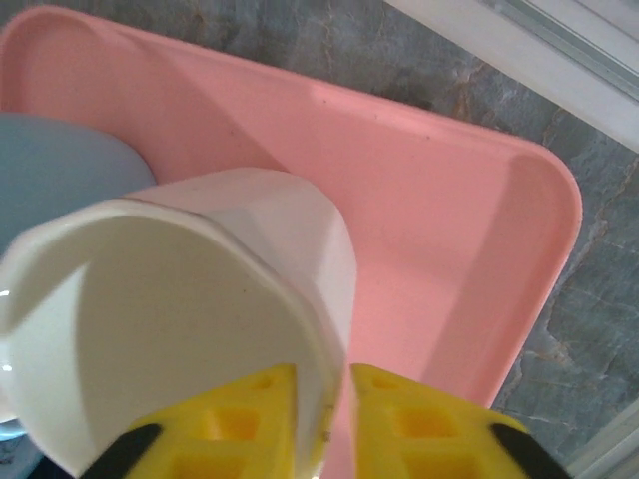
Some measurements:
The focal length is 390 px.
end effector tip to the pink tray at (449, 230) distance (millimetres): 109
the white mug at (200, 299) L-R distance from jaws (millimetres): left: 41
the white mug at (200, 299) distance to camera (millimetres): 129
